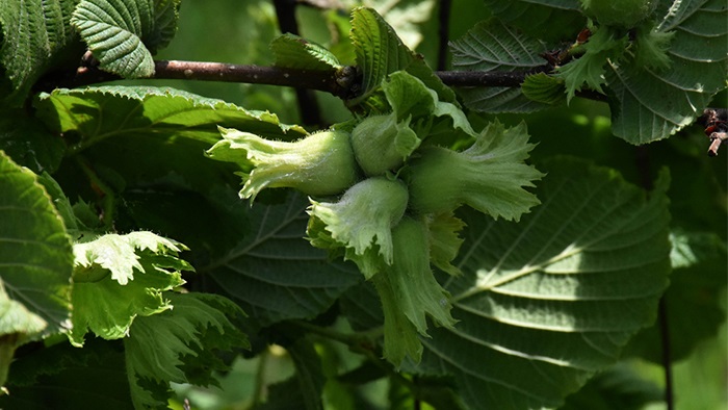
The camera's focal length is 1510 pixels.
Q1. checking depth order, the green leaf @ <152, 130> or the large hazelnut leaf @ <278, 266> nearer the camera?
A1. green leaf

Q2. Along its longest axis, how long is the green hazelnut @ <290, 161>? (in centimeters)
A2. 4

